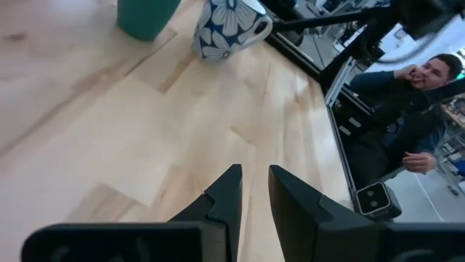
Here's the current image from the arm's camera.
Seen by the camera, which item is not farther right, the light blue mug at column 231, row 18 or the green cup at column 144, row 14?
The green cup
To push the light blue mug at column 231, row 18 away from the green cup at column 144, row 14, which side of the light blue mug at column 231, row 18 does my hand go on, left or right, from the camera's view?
Left
